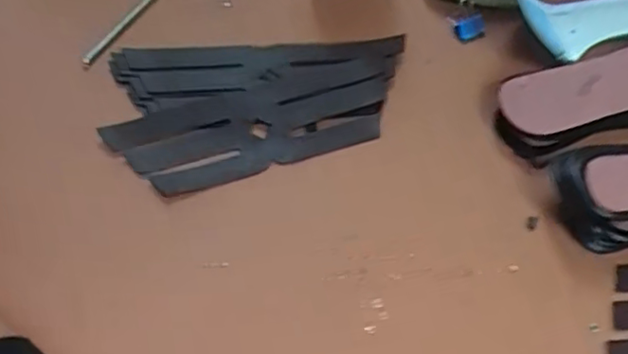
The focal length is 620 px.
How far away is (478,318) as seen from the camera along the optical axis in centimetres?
39.3

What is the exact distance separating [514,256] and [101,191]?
0.285 meters

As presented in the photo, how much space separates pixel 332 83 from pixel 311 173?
8.0 centimetres

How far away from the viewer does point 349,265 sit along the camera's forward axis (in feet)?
1.335

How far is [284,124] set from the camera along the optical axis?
1.487 feet

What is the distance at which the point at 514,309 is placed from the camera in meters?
0.399

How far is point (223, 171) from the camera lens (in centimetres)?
43.1

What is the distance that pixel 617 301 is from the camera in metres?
0.412

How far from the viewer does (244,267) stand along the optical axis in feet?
1.306

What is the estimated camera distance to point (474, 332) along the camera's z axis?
388mm

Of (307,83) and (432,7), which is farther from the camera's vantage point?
(432,7)

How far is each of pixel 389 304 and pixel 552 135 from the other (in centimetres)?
18.1

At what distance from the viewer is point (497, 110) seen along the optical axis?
467 millimetres

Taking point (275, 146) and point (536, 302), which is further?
point (275, 146)

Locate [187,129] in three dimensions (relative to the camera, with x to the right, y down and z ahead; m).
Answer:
(-0.091, -0.034, 0.445)

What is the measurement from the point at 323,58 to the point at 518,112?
15.1 cm

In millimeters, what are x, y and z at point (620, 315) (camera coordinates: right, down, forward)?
(198, 89, 407)

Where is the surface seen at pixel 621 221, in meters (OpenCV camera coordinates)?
(0.196, 0.029, 0.403)

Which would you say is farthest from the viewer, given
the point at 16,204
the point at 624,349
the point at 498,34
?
the point at 498,34

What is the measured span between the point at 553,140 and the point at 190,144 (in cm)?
26.3

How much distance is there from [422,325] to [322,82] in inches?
7.65

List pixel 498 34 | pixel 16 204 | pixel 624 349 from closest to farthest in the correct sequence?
pixel 624 349 < pixel 16 204 < pixel 498 34
